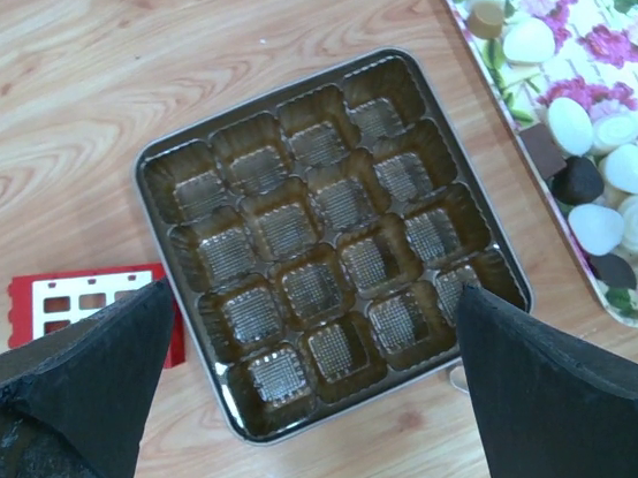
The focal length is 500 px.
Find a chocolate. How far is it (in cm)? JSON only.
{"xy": [578, 182], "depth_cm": 32.2}
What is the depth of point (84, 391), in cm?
9.3
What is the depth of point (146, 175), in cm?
29.2
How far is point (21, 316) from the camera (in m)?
0.300
